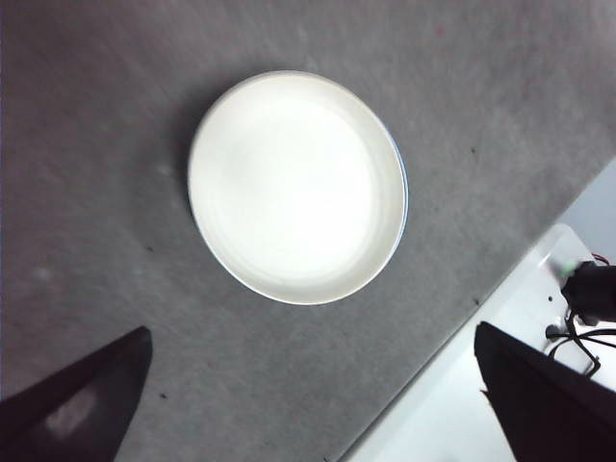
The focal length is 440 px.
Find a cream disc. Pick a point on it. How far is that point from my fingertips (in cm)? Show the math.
Where the fingertips would meet: at (318, 336), depth ≈ 12.3 cm
Cream disc: at (297, 186), depth ≈ 40.5 cm
Forward = object depth − fingertip depth = 40.5 − 12.3 = 28.2 cm
Right of the fingertips ≈ -1.7 cm
Down from the fingertips ≈ -7.2 cm
Total distance = √(forward² + right² + down²) = √(28.2² + (-1.7)² + (-7.2)²) = 29.2 cm
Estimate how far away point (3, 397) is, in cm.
32.9
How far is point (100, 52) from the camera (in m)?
0.371
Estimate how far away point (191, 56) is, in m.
0.395
